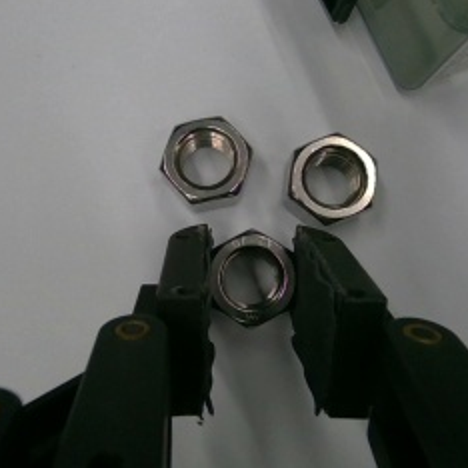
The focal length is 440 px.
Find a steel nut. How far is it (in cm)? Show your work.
Pixel: (209, 133)
Endpoints: (161, 169), (251, 151)
Size in the image = sqrt((251 - 161)**2 + (169 - 151)**2) = 92 px
Real size ~ 2.2 cm
Distance = focal length * real size / size in the image = 440 * 2.2 / 92 = 10.5 cm
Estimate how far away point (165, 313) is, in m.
0.066
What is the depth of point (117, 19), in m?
0.122
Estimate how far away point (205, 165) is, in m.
0.115
